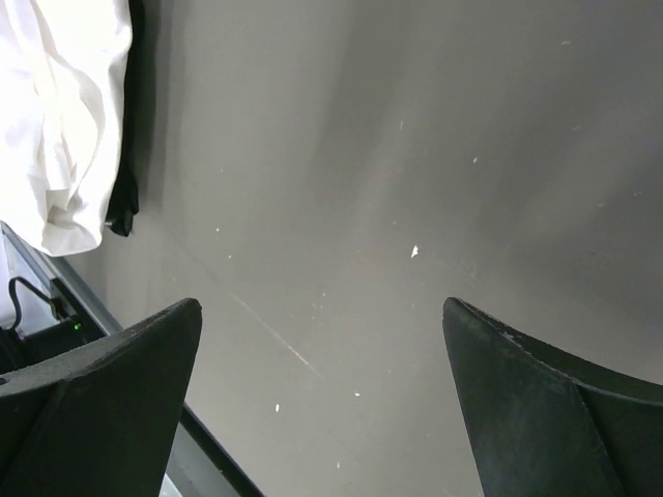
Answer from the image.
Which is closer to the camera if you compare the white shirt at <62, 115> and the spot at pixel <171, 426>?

spot at pixel <171, 426>

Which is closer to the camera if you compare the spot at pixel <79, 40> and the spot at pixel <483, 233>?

spot at pixel <483, 233>

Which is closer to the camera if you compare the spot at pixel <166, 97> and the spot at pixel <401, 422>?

spot at pixel <401, 422>

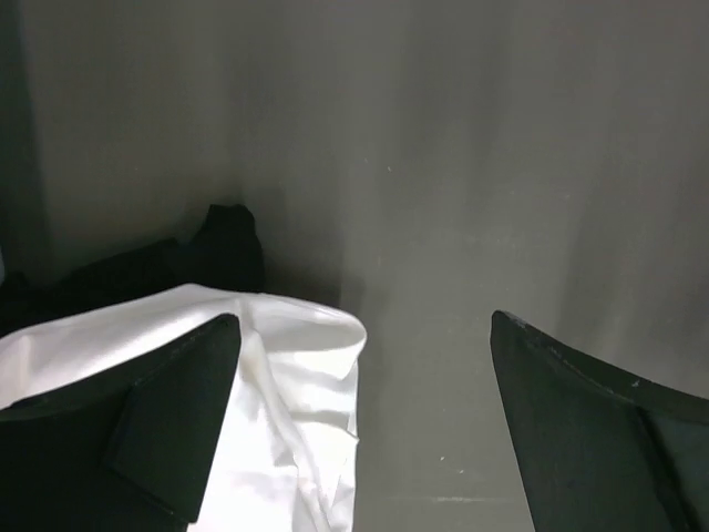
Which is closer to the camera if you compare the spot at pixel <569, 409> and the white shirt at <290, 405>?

spot at pixel <569, 409>

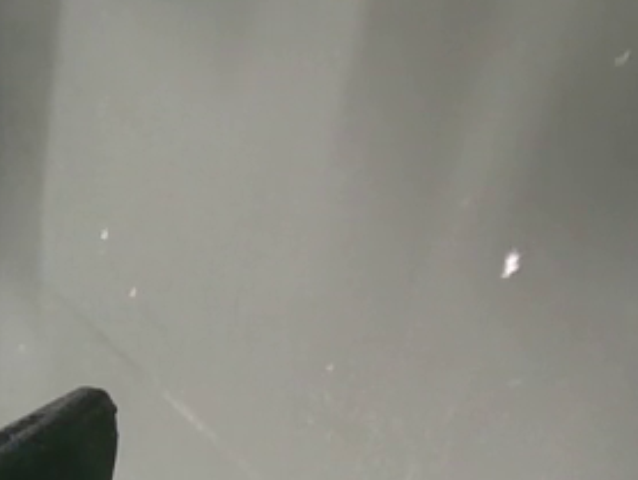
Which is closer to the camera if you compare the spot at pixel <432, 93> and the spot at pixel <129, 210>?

spot at pixel <432, 93>

